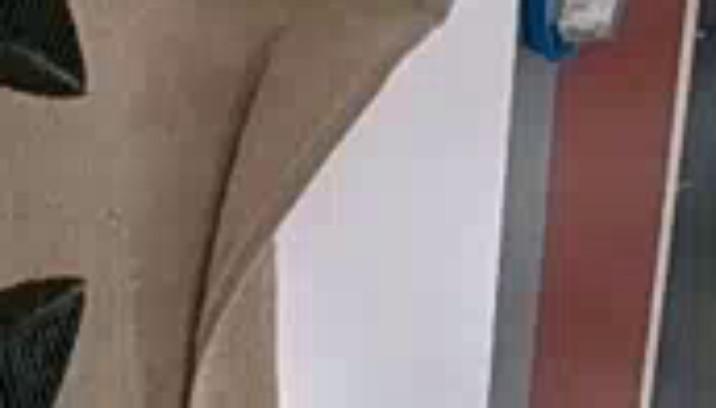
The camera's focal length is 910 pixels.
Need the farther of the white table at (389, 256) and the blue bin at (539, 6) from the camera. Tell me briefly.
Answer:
Looks like the blue bin.
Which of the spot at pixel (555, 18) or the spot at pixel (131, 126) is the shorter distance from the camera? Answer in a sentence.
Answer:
It looks like the spot at pixel (131, 126) is nearer.
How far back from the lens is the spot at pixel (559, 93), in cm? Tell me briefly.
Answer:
232.5 cm or so.
